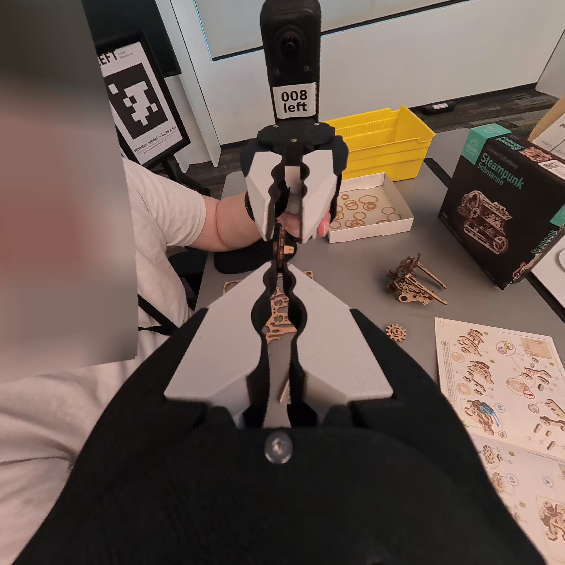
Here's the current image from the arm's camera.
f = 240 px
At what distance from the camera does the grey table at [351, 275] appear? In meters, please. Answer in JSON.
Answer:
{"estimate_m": 0.451}
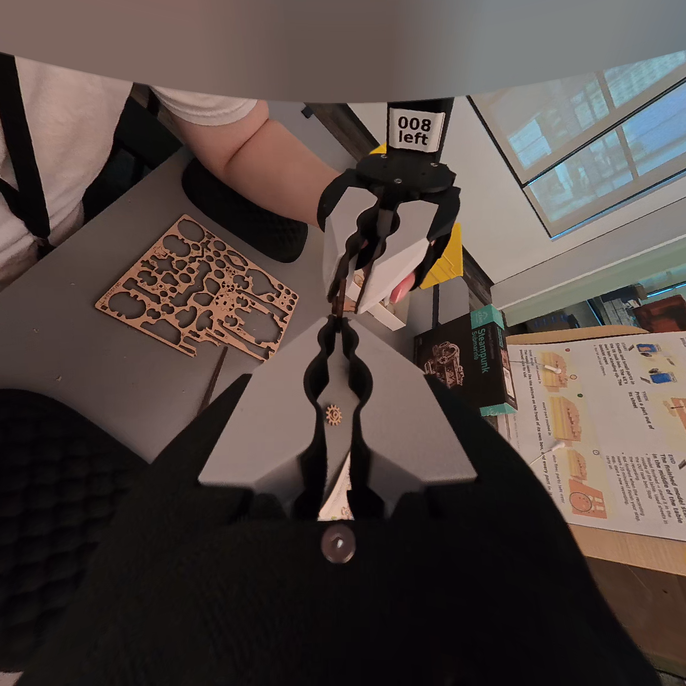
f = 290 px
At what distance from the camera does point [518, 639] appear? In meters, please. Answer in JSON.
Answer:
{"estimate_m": 0.040}
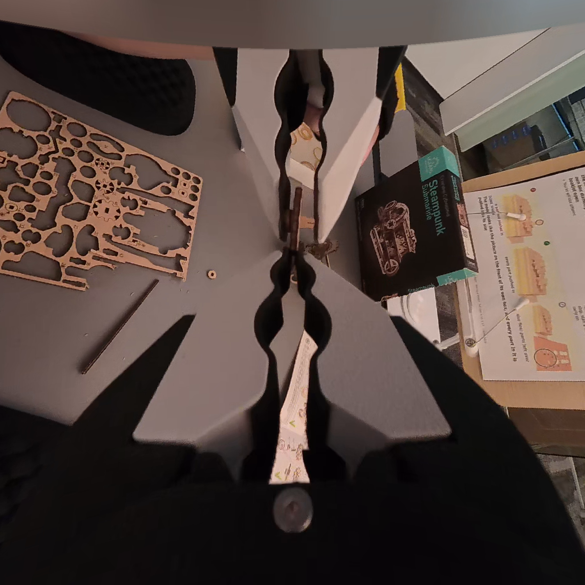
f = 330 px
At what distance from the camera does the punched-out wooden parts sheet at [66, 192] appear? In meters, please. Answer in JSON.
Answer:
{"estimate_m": 0.303}
